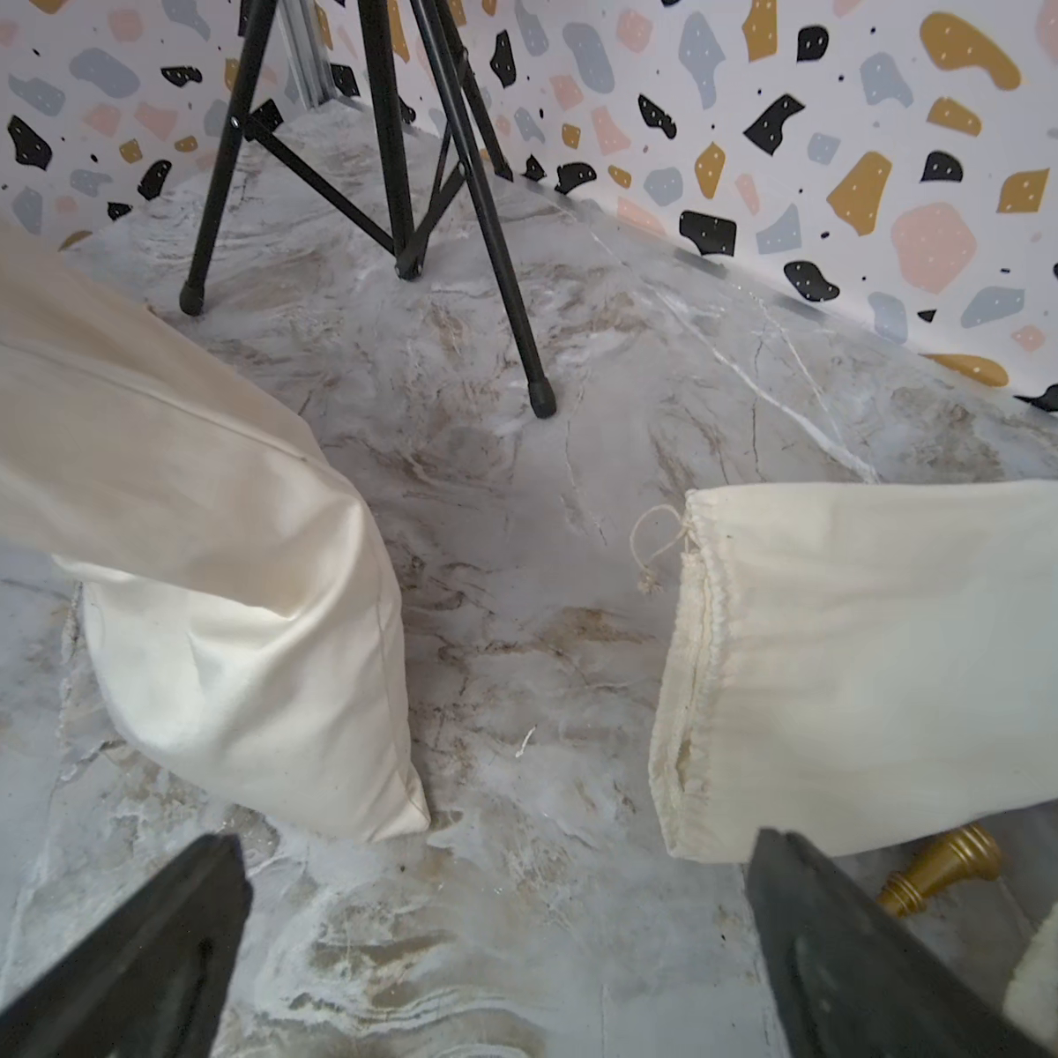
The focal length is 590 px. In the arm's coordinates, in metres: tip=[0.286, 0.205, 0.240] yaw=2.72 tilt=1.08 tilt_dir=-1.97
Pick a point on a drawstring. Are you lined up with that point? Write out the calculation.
Drawstring: pixel (648, 575)
Spot straight below the gripper: (523, 938)
Offset right in the picture ≈ 0.079 m
Offset up in the picture ≈ 0.178 m
Picture right, in the arm's axes = (cos(yaw), sin(yaw)) = (cos(2.72), sin(2.72)) = (-0.912, 0.409)
Picture up, in the arm's axes = (-sin(yaw), cos(yaw)) = (-0.409, -0.912)
Move = offset right · picture right + offset up · picture up = 0.079 · (-0.912, 0.409) + 0.178 · (-0.409, -0.912) = (-0.145, -0.130) m
Goal = tip + move = (0.286, 0.205) + (-0.145, -0.130) = (0.141, 0.075) m
Length of the move = √((-0.145)² + (-0.130)²) = 0.195 m
Lined up (within 0.02 m)? 0.195 ≥ 0.02, so no
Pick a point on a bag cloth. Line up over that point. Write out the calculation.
Bag cloth: pixel (942, 655)
Spot straight below the gripper: (523, 938)
Offset right in the picture ≈ 0.193 m
Offset up in the picture ≈ 0.101 m
Picture right, in the arm's axes = (cos(yaw), sin(yaw)) = (cos(2.72), sin(2.72)) = (-0.912, 0.409)
Picture up, in the arm's axes = (-sin(yaw), cos(yaw)) = (-0.409, -0.912)
Move = offset right · picture right + offset up · picture up = 0.193 · (-0.912, 0.409) + 0.101 · (-0.409, -0.912) = (-0.217, -0.013) m
Goal = tip + move = (0.286, 0.205) + (-0.217, -0.013) = (0.069, 0.192) m
Length of the move = √((-0.217)² + (-0.013)²) = 0.217 m
Already lined up (within 0.02 m)? 0.217 ≥ 0.02, so no
